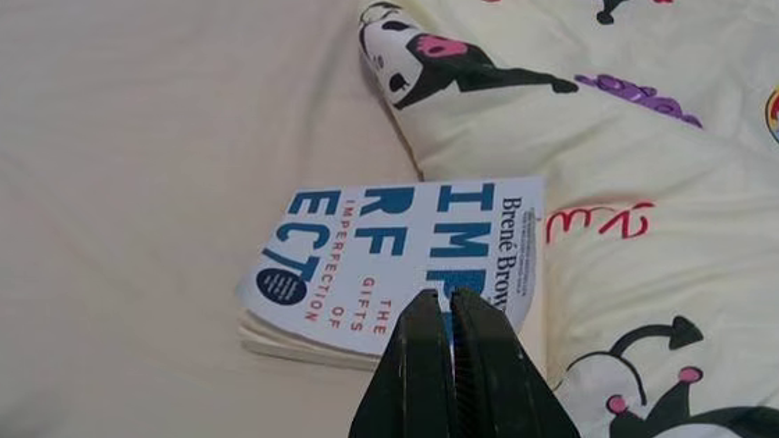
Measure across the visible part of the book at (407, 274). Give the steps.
Physical span ≈ 19.0 cm
Edge pixels: (240, 284), (538, 267)
Span in the image = √((538 − 240)² + (284 − 267)²) = 298 px
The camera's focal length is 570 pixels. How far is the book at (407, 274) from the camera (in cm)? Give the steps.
Depth = focal length × physical span / span in the image = 570 × 19.0 / 298 = 36.3 cm
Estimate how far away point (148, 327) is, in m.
0.383
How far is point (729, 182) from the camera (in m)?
0.357
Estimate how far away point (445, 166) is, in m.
0.432
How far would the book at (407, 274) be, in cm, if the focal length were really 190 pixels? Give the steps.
Depth = focal length × physical span / span in the image = 190 × 19.0 / 298 = 12.1 cm
